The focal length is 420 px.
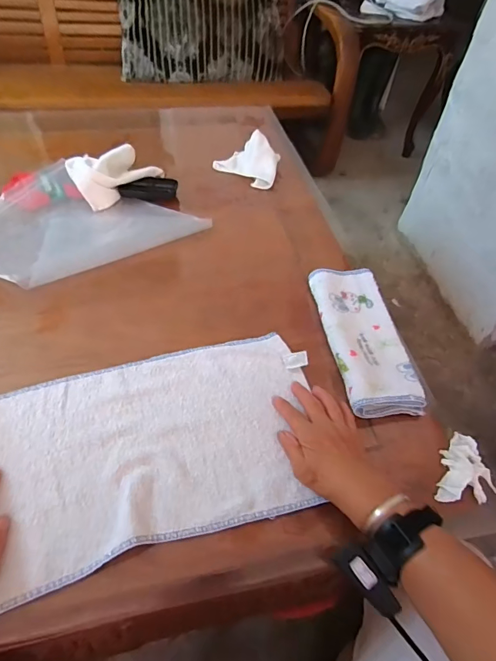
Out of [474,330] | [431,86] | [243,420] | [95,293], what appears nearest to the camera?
[243,420]

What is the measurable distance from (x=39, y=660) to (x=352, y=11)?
2.092 metres

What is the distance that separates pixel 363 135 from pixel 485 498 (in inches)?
77.02

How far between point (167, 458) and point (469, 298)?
111.7cm

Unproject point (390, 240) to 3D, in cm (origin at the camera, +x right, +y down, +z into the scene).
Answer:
(54.3, -34.5, 159.1)

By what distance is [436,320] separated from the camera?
137.2cm

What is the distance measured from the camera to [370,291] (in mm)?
667

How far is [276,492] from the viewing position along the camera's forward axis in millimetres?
472

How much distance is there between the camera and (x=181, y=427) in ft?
1.682

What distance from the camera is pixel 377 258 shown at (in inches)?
59.45

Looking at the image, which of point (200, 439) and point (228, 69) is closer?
point (200, 439)

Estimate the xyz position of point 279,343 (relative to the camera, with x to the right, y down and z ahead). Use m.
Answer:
(0.046, 0.019, 0.608)

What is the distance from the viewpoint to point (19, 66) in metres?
1.612

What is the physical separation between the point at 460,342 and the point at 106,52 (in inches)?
67.41

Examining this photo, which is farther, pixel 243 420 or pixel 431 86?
pixel 431 86

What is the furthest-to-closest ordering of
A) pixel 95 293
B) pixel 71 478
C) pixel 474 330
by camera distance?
pixel 474 330 → pixel 95 293 → pixel 71 478

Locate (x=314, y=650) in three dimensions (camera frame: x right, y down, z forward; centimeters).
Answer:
(12.2, 58.5, 76.2)

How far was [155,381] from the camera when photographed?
0.551m

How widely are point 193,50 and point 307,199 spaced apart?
1079mm

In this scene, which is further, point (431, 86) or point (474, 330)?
point (431, 86)

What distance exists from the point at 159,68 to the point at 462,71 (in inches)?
40.90

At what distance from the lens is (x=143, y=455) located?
48.7 centimetres

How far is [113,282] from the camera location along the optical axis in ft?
2.189
